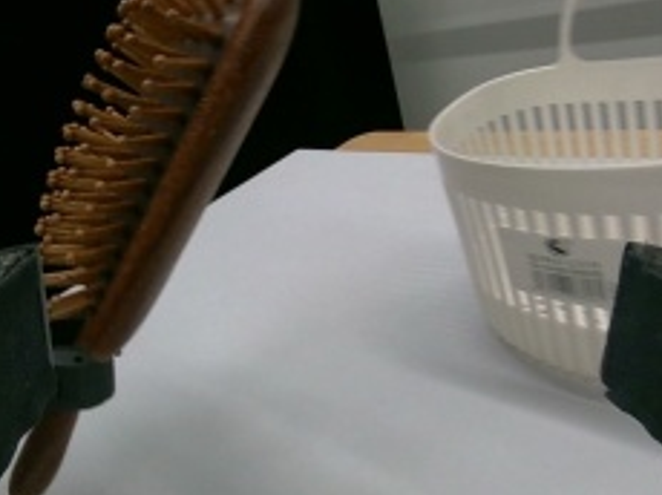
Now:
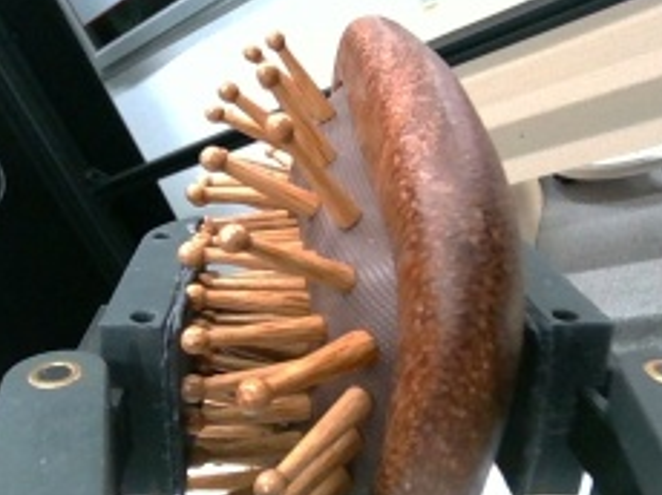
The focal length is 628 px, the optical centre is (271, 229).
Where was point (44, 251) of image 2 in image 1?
hidden
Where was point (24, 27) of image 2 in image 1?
out of view
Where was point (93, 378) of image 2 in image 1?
on the gripper
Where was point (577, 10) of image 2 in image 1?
out of view
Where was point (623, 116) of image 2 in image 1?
out of view
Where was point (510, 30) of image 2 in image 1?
out of view
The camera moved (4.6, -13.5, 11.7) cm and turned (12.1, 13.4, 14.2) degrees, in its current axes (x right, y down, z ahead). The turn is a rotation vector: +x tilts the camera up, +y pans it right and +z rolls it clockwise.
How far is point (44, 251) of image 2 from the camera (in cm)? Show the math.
Match in image 1: hidden, so can't triangulate
Depth by eye ≈ 145.7 cm
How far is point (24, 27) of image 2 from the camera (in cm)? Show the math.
Match in image 1: out of view, so can't triangulate
Depth by eye ≈ 138.3 cm
